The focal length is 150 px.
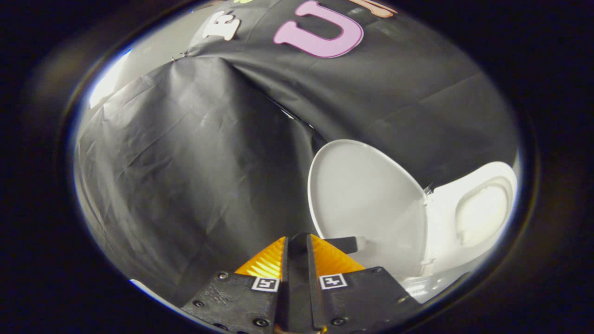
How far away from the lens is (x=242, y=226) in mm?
332

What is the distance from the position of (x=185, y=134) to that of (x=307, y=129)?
1.338ft

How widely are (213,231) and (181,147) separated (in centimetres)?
30.2

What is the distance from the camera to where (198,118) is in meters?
0.37

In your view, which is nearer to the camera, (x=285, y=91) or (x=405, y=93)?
(x=405, y=93)

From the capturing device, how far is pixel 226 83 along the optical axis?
1.345 feet

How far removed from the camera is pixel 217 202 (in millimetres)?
334

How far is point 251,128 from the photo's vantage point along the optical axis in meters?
0.40

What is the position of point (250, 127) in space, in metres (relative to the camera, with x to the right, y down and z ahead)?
(-0.145, -0.140, 0.396)

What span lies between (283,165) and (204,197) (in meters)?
0.24

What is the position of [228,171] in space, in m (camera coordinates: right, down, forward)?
(-0.191, 0.003, 0.359)

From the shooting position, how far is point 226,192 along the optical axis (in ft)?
1.13

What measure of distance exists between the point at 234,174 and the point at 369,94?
0.46m

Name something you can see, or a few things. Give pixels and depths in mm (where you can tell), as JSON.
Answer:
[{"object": "toilet lid", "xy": [366, 195]}, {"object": "black cloth wall", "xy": [185, 176], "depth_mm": 329}, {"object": "toilet seat", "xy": [468, 218]}, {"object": "hinge", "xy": [426, 197]}]

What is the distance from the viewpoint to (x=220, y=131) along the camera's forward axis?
1.217ft

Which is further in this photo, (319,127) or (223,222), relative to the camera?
(319,127)

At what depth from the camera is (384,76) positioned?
291 millimetres
